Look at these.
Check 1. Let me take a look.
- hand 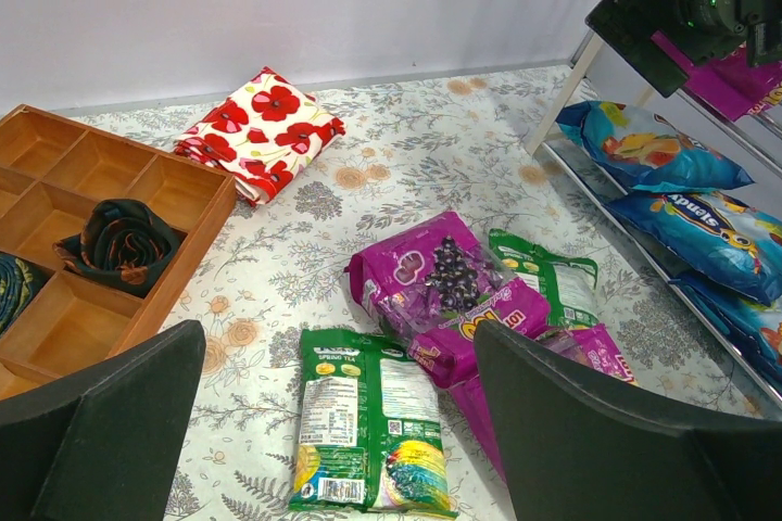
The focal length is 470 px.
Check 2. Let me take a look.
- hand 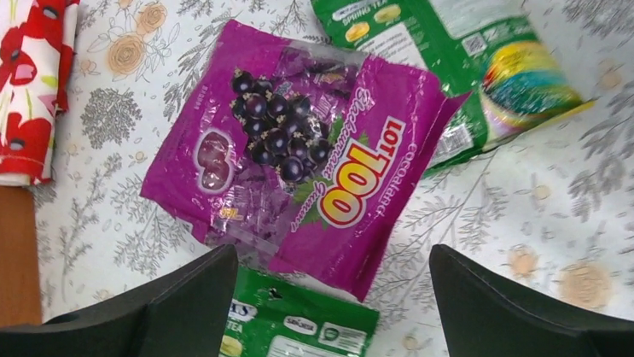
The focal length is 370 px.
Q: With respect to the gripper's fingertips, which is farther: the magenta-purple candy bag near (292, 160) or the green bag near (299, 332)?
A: green bag
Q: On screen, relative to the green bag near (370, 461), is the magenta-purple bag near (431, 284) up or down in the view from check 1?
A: up
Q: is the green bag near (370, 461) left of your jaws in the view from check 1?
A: No
